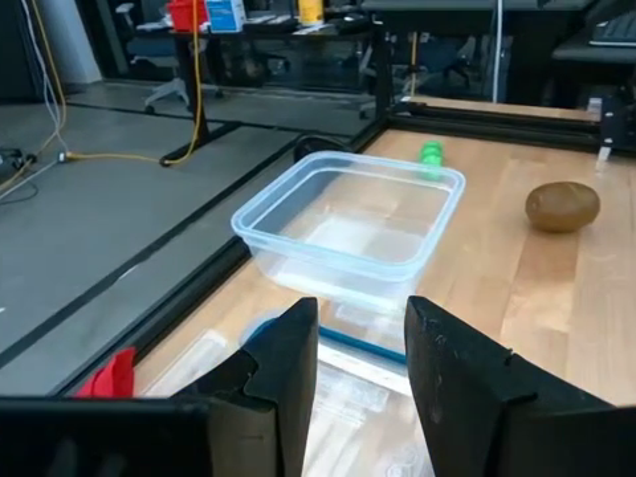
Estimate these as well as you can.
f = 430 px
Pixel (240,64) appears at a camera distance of 3.83 meters.
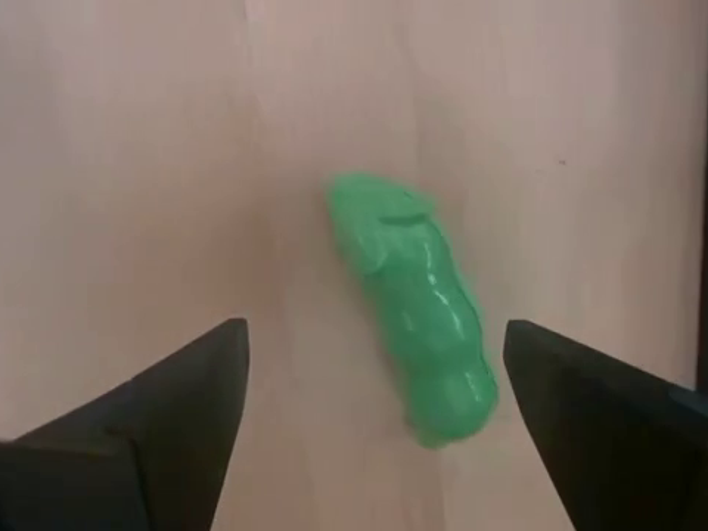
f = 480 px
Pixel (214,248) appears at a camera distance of 0.14 meters.
